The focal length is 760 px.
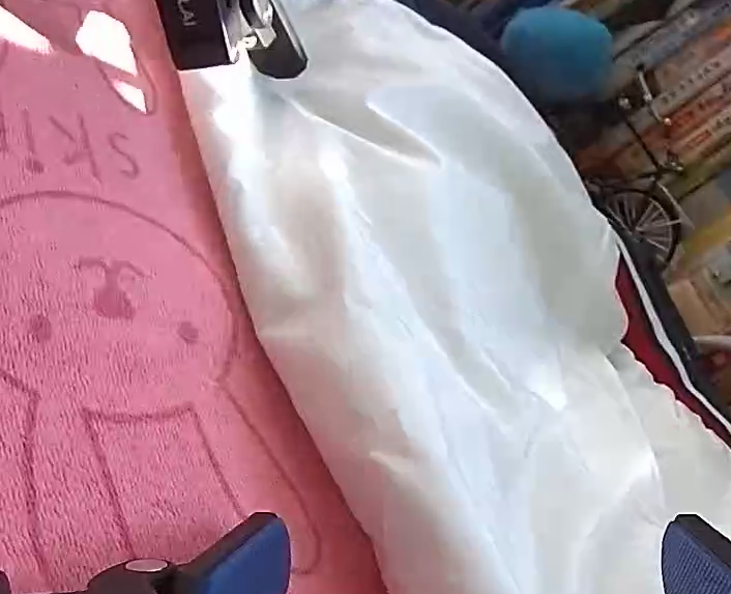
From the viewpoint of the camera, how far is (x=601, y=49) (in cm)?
51.4

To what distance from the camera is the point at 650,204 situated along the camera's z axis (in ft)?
1.68

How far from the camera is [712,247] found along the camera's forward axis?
0.49m

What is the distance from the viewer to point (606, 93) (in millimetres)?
533

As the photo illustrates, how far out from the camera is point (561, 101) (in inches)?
20.50
